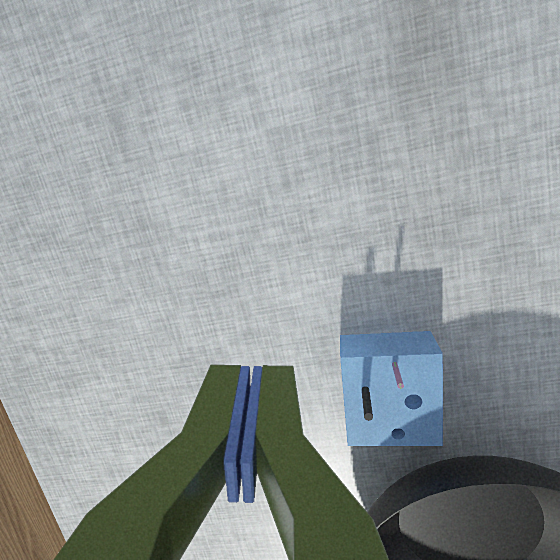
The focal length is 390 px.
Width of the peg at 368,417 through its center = 6 mm
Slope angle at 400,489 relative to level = 75°
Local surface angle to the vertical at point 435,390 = 90°
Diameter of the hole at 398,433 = 11 mm
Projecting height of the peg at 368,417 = 36 mm
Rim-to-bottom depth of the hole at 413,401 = 8 mm
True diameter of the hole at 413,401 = 14 mm
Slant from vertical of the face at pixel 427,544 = 90°
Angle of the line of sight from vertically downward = 18°
